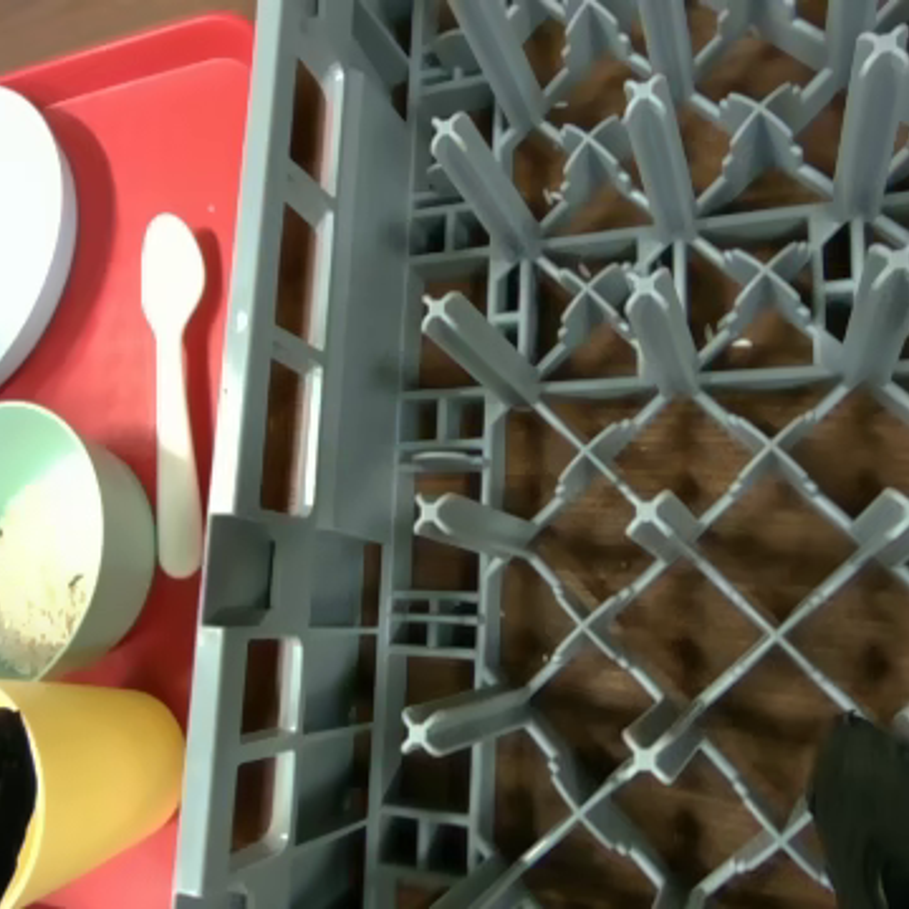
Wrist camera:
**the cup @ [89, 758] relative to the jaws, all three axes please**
11.0 cm to the left / 13.2 cm down / 12.9 cm forward

